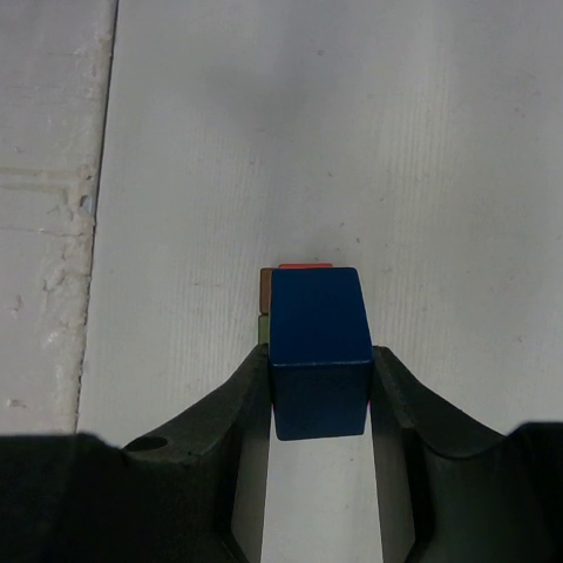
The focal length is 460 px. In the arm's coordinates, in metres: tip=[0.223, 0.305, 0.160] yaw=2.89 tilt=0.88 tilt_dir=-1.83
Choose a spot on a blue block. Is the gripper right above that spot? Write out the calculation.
Blue block: at (321, 343)
Spot straight below the gripper: (325, 344)
Gap right in the image ≈ -0.002 m
Gap up in the image ≈ 0.003 m
Image right, in the arm's axes = (cos(yaw), sin(yaw)) = (cos(2.89), sin(2.89)) = (-0.969, 0.249)
Image up, in the arm's axes = (-sin(yaw), cos(yaw)) = (-0.249, -0.969)
Move = gap right × image right + gap up × image up = -0.002 × (-0.969, 0.249) + 0.003 × (-0.249, -0.969) = (0.001, -0.003) m
New position = tip + move = (0.223, 0.305) + (0.001, -0.003) = (0.224, 0.302) m
Length of the move = √(0.001² + (-0.003)²) = 0.003 m
Lined up (within 0.02 m)? 0.003 < 0.02, so yes
